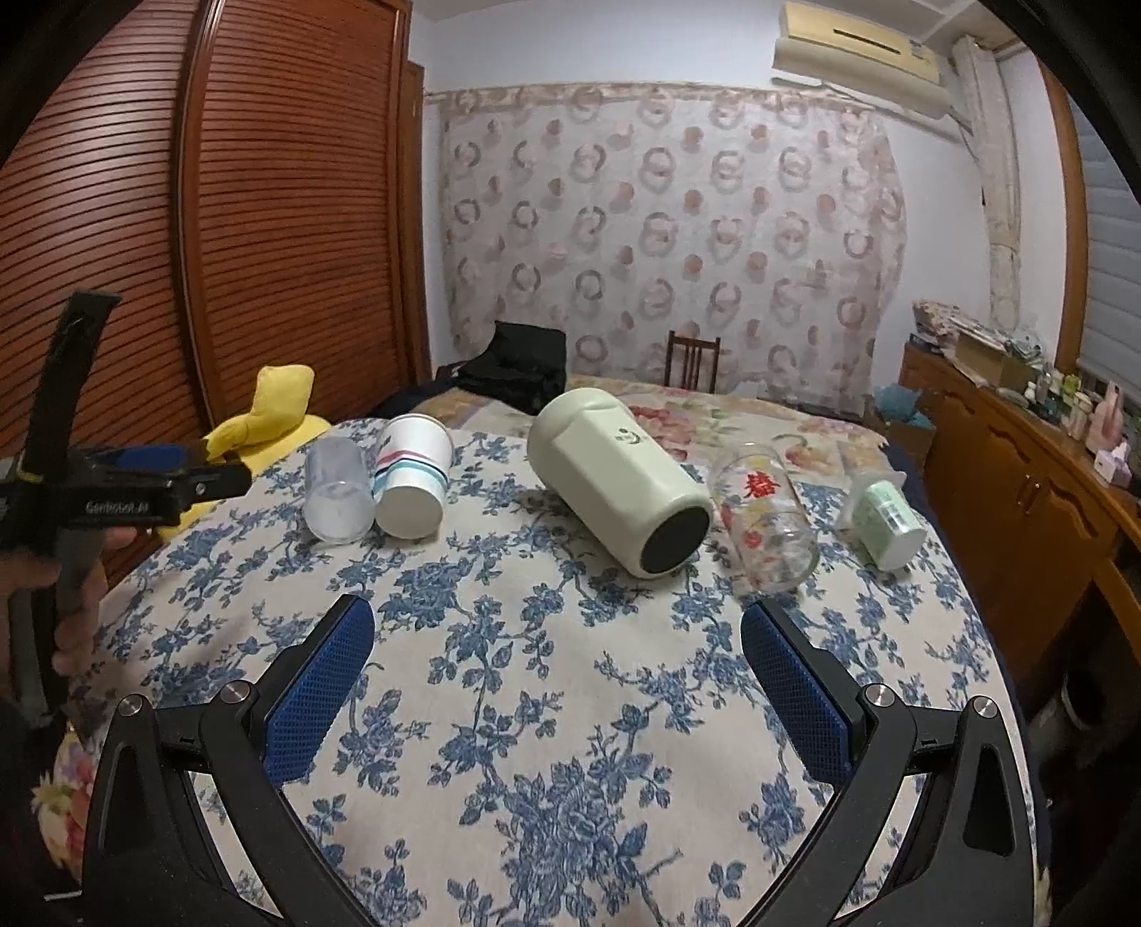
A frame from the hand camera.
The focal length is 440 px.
Prompt: How far off is the chair at (692, 361) from whoever took this picture? Tell me briefly.
Response: About 1993 millimetres from the camera.

Prompt: To pick up the cream tumbler at (620, 480), how wide is it across? Tell me briefly.
Response: Best guess: 73 millimetres.

Prompt: Of the two, the blue-flowered bedspread at (571, 678) and the cream tumbler at (620, 480), which is closest to the camera? Tell me briefly.
Response: The blue-flowered bedspread sits closer.

Prompt: the depth at the black bag at (521, 364)? Tell me briefly.
Response: 1277 millimetres or so.

Prompt: What is the distance between the camera and the pale green cup at (883, 519)? Tell me briefly.
Response: Depth: 265 millimetres.

Prompt: From where this photo was taken, how far away is the paper cup at (414, 475)? Tell me briefly.
Response: It's about 301 millimetres away.

